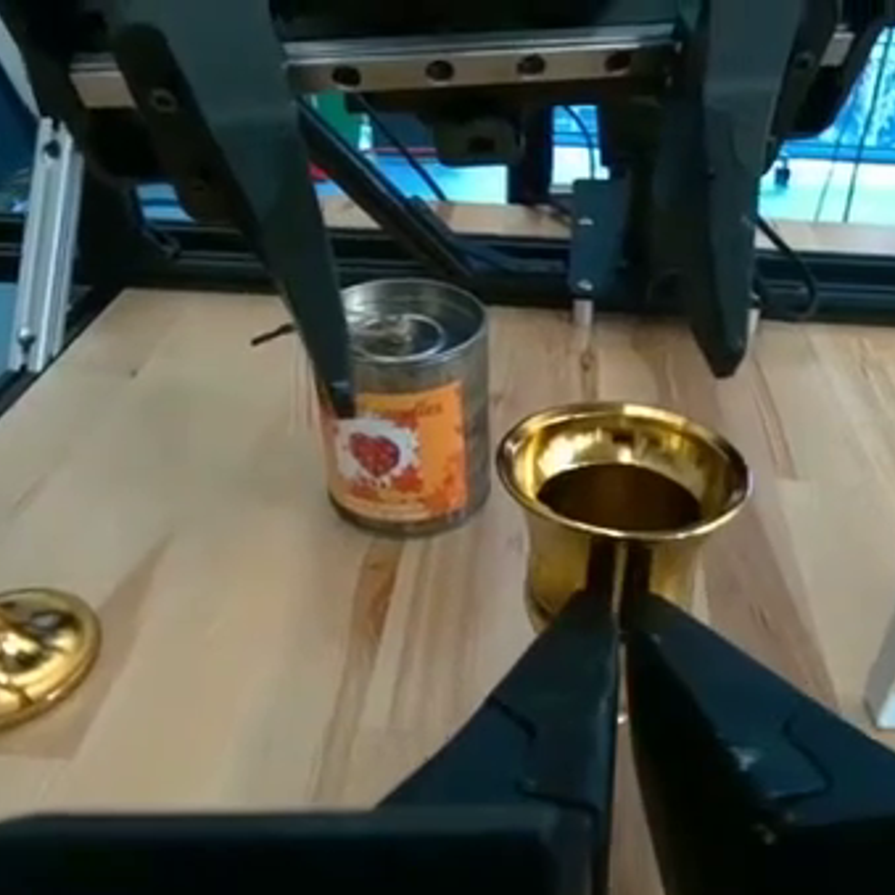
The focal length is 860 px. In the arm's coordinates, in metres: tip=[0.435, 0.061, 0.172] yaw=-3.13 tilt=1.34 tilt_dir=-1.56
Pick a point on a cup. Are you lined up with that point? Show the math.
Cup: at (619, 502)
Going straight down, the gripper lands at: (632, 620)
Offset right in the image: about -0.001 m
Offset up in the image: about 0.016 m
Image right, in the arm's axes = (cos(yaw), sin(yaw)) = (cos(-3.13), sin(-3.13)) = (-1.000, -0.012)
Image up, in the arm's axes = (-sin(yaw), cos(yaw)) = (0.012, -1.000)
Move = offset right * image right + offset up * image up = -0.001 * (-1.000, -0.012) + 0.016 * (0.012, -1.000) = (0.001, -0.016) m
Target = tip + move = (0.435, 0.061) + (0.001, -0.016) = (0.436, 0.045) m
Length of the move = sqrt(0.001^2 + (-0.016)^2) = 0.016 m
Lined up (within 0.02 m)? 0.016 < 0.02, so yes
